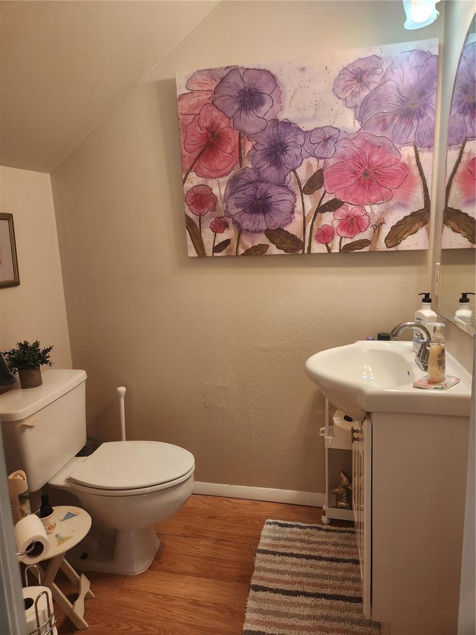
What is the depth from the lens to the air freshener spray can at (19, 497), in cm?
140.5
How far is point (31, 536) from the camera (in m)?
1.036
